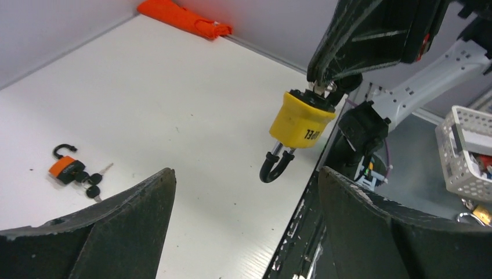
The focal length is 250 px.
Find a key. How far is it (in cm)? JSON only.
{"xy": [94, 180], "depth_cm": 47.0}
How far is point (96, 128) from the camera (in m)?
0.54
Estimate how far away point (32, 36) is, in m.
0.60
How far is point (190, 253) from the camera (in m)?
0.42
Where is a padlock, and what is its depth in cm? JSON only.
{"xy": [69, 167], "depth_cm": 46.0}
